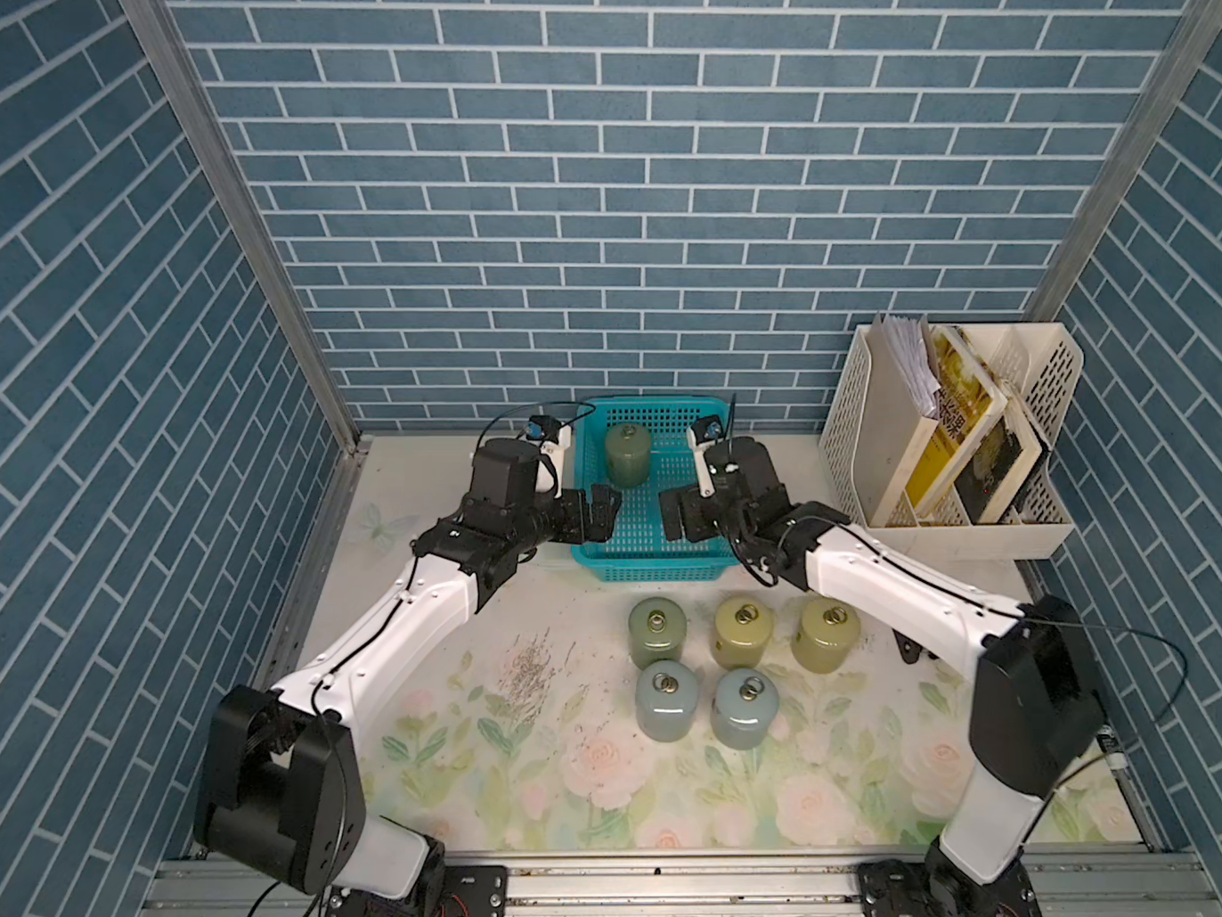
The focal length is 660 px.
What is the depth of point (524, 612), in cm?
99.8
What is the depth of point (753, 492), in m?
0.668
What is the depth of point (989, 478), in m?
1.021
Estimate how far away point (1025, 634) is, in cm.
51.9
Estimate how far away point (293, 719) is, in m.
0.452
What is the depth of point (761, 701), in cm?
82.2
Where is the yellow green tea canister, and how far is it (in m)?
(656, 626), 0.879 m
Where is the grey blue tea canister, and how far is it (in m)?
(668, 691), 0.822 m
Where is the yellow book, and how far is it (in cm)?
(970, 398), 94.5 cm
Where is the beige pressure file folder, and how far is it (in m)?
(896, 429), 0.844 m
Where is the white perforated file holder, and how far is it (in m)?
(937, 438), 1.018 m
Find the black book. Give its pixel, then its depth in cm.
(994, 473), 100.3 cm
